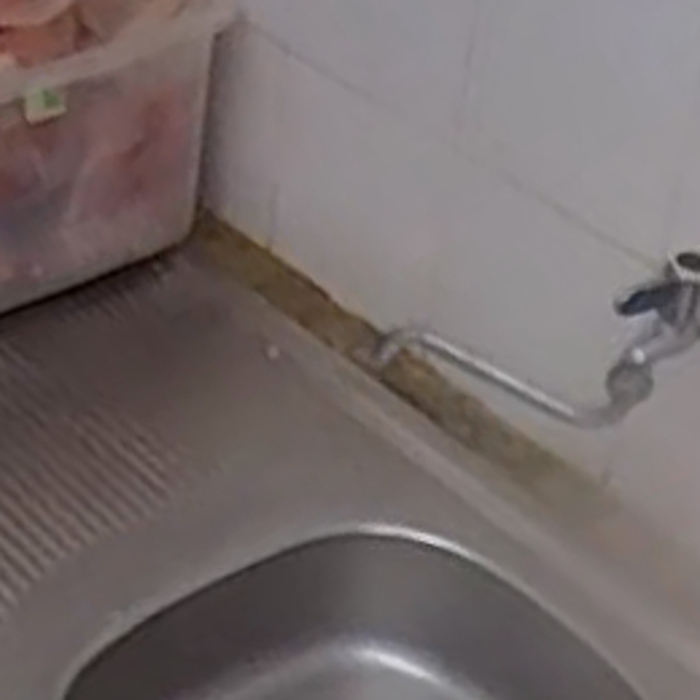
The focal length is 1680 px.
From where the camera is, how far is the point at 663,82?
1.19 metres

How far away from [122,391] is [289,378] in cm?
14.7

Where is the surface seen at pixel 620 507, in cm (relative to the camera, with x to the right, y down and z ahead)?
(20.7, 12.1, 128.4)

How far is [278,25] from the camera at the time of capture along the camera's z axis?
145.1cm

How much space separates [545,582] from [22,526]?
398mm

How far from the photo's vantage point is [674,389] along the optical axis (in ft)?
4.01

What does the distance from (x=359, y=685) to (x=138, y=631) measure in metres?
0.21

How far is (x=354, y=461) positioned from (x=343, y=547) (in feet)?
0.43

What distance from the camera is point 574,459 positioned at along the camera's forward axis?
1310mm

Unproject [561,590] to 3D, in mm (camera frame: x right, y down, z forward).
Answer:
(159, 182, 1261)

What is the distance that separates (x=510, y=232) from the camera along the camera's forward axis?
1353mm

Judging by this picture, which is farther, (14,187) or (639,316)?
(14,187)

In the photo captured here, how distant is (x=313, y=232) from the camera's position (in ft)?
4.94

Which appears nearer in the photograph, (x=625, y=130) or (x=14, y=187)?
(x=625, y=130)

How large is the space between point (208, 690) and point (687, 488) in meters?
0.38

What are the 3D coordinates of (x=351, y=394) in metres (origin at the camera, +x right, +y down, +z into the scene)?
(0.001, 0.038, 1.441)

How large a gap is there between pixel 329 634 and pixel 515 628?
35.8 centimetres

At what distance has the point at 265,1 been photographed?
1.44m

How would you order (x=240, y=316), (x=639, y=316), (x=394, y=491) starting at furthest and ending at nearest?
(x=240, y=316), (x=394, y=491), (x=639, y=316)

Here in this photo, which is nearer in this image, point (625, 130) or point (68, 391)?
point (625, 130)

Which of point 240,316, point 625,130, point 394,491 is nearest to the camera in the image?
point 625,130

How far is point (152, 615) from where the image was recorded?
3.894ft

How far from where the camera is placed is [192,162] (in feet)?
4.93
